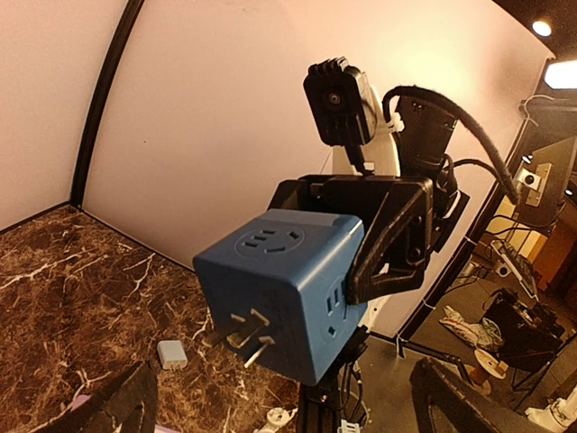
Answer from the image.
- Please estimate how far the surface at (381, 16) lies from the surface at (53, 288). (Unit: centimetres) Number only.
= 87.6
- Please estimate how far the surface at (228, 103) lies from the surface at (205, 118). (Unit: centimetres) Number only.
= 6.6
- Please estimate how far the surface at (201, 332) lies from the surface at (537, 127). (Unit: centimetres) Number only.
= 91.3
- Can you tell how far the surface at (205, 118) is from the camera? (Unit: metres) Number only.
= 0.680
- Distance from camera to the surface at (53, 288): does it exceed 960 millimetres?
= no
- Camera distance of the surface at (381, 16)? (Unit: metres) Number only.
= 0.566
